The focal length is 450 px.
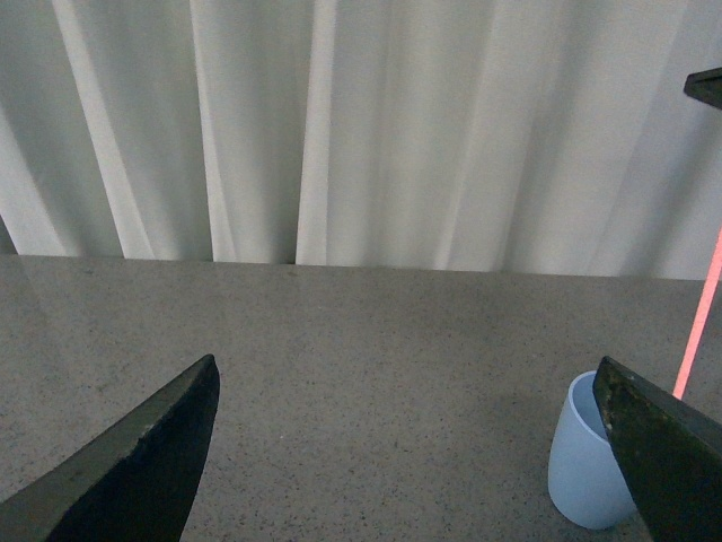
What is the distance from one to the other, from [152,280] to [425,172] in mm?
401

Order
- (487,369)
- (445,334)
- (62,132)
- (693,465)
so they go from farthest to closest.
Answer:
1. (62,132)
2. (445,334)
3. (487,369)
4. (693,465)

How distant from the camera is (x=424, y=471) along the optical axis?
375mm

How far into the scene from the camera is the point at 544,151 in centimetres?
57.8

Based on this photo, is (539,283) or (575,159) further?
(539,283)

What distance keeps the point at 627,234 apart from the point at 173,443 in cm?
68.8

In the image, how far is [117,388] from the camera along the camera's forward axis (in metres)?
0.44

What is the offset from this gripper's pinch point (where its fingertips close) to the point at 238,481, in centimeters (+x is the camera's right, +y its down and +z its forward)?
(-10.7, 14.3, 26.0)

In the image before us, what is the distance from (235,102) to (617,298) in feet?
1.83

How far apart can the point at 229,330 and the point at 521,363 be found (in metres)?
0.34

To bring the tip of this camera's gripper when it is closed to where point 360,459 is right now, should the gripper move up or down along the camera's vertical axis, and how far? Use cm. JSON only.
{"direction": "down", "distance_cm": 13.3}

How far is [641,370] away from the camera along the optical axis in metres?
0.49

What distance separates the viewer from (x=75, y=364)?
0.47 meters

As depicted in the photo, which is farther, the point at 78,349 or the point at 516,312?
the point at 516,312

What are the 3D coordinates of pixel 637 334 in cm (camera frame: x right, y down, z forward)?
(33.8, 6.9, 54.3)

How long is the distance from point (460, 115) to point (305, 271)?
0.976 ft

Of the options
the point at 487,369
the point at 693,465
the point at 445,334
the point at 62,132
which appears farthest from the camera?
the point at 62,132

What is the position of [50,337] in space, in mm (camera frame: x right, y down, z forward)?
(-355, 68, 510)

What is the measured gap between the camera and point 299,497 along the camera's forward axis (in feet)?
1.15

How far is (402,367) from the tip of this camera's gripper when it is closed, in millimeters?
392

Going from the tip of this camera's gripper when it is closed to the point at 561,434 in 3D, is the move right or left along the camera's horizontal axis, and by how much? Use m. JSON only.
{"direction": "right", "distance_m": 0.138}

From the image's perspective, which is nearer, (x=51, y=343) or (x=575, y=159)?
(x=51, y=343)

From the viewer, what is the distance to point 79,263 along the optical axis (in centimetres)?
65.9

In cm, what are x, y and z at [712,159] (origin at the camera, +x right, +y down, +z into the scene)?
(44.7, -15.0, 56.6)

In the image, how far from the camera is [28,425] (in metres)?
0.40

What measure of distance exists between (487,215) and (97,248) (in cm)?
58.1

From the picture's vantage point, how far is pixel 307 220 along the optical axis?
611 mm
